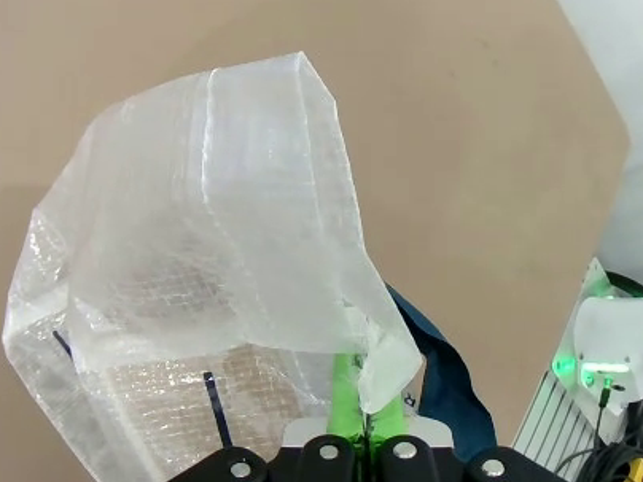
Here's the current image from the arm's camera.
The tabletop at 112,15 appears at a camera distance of 35 centimetres.
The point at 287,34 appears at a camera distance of 44 centimetres.
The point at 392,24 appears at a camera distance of 51 centimetres.
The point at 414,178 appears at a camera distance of 49 centimetres.
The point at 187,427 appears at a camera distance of 19 centimetres.
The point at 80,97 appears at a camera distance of 34 centimetres.
